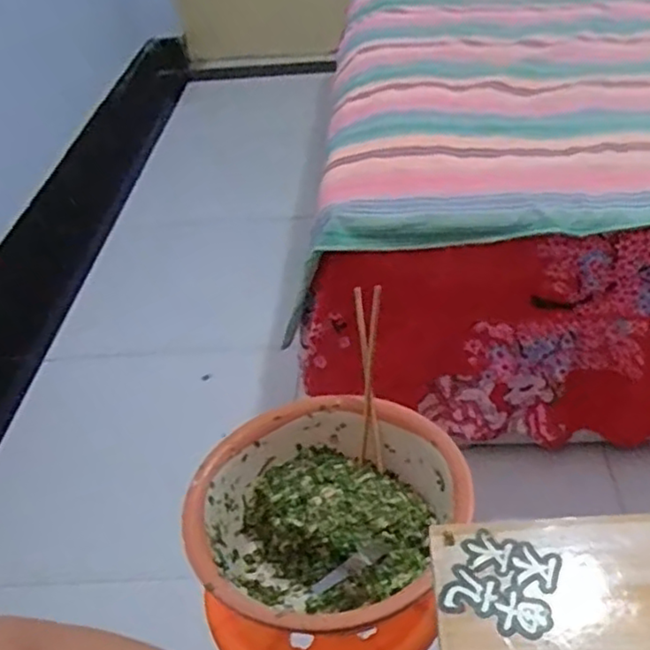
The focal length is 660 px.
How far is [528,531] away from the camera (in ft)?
1.555

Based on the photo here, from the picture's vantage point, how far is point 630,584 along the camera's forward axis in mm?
430

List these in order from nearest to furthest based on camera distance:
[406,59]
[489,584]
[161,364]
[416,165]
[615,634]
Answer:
[615,634], [489,584], [416,165], [406,59], [161,364]

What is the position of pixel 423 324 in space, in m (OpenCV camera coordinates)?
(0.155, 0.002, 1.042)

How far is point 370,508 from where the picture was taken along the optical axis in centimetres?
70.9

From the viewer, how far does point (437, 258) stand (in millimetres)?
976

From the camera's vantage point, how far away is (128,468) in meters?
1.563

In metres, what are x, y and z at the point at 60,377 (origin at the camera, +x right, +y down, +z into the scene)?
(-0.616, 0.131, 1.619)

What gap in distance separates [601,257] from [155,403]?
1.007 meters

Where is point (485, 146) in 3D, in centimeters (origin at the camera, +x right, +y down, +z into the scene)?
(25.5, -27.5, 108.7)

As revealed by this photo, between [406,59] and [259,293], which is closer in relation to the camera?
[406,59]

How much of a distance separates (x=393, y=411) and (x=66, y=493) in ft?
3.675

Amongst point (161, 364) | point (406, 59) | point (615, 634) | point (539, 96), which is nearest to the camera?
point (615, 634)

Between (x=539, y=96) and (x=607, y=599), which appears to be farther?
(x=539, y=96)

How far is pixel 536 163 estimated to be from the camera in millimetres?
1037

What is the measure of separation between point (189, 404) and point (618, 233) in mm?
982

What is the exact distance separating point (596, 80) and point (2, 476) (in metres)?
1.545

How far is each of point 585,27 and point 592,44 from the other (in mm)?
99

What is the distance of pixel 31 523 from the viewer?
1.598m

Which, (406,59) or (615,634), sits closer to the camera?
(615,634)

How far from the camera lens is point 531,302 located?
1010 mm

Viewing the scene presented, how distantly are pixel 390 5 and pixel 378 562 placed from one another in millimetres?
1420

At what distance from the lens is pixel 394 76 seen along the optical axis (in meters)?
1.294
